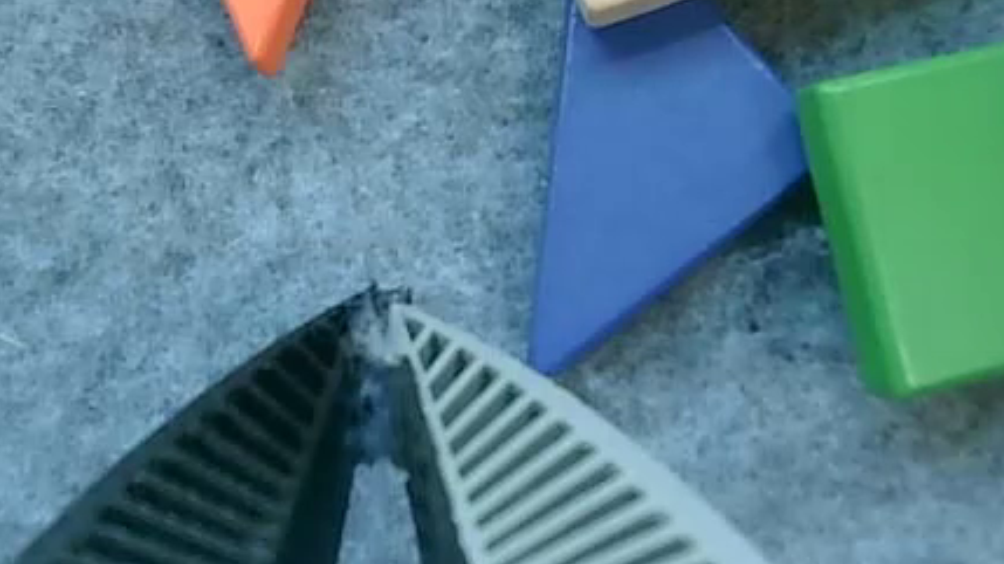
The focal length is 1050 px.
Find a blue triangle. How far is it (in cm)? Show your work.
Pixel: (675, 134)
Endpoints: (551, 176), (774, 203)
Apparent size = √((774 − 551)² + (203 − 176)²) = 225 px
Physical size ≈ 2.6 cm
Distance = focal length × physical size / apparent size = 1050 × 2.6 / 225 = 12.1 cm
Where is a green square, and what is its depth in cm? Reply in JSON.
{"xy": [977, 174], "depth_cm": 11.3}
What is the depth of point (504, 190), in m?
0.138
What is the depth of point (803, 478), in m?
0.127
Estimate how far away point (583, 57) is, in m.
0.128
